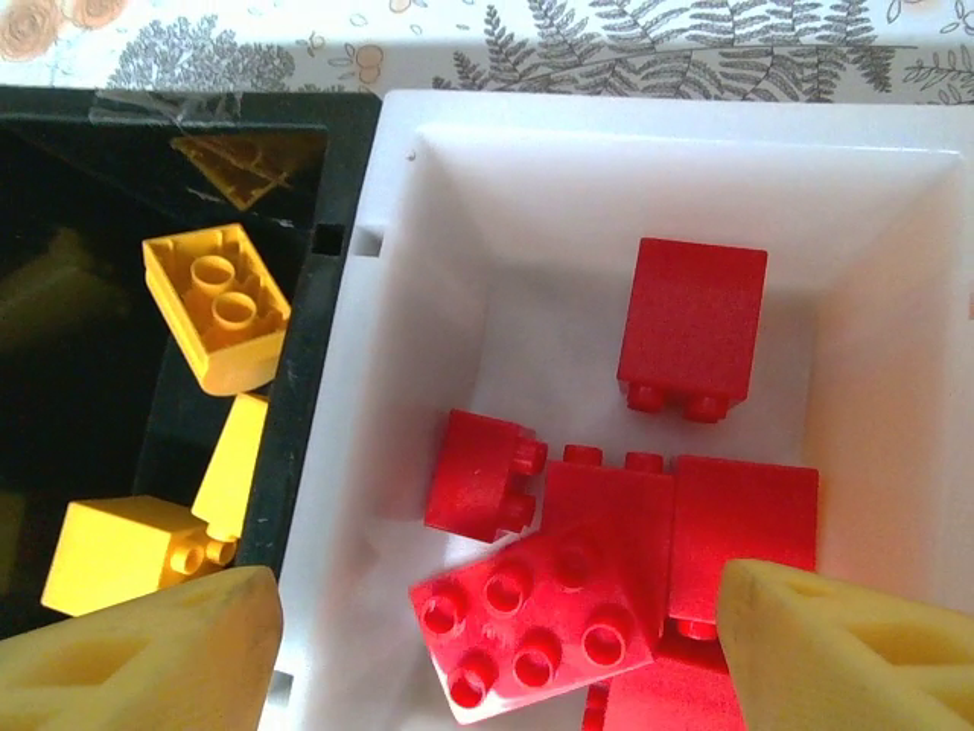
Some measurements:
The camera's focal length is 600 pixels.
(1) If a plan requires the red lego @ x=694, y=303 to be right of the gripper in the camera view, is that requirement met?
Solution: yes
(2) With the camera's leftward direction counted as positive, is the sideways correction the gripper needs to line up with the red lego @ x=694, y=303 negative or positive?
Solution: negative
